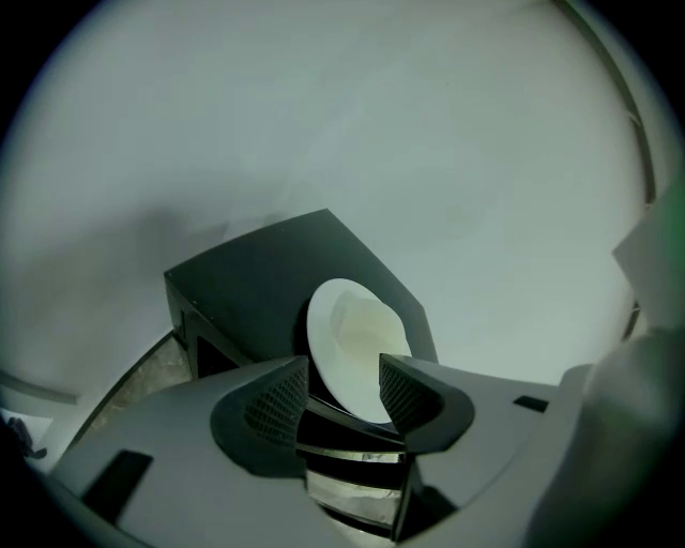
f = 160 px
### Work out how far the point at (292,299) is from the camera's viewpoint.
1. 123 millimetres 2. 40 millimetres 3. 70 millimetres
1. 123 millimetres

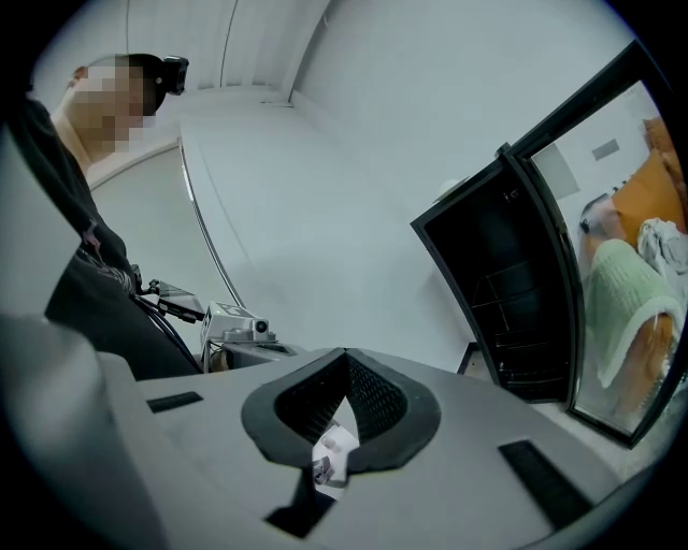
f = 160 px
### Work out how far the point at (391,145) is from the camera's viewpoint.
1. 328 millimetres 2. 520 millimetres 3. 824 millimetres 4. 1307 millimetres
3. 824 millimetres

